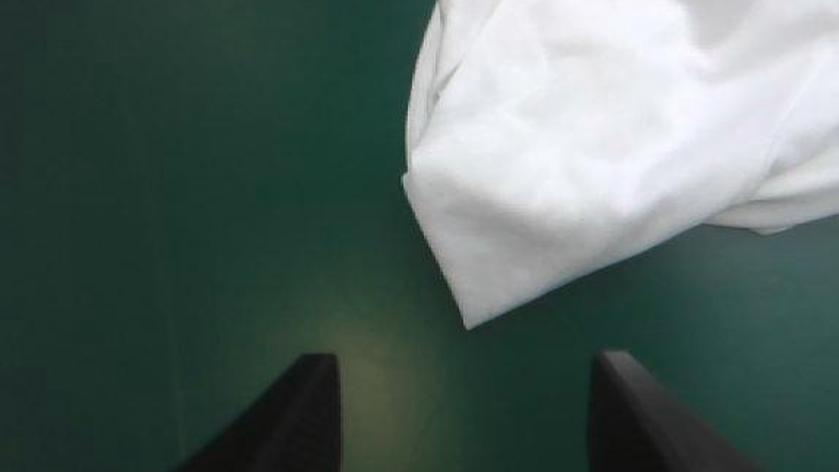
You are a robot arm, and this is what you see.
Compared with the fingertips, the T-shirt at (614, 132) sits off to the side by 5.4 cm right.
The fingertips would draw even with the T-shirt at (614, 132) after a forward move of 14.8 cm.
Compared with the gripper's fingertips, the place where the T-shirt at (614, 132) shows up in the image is higher.
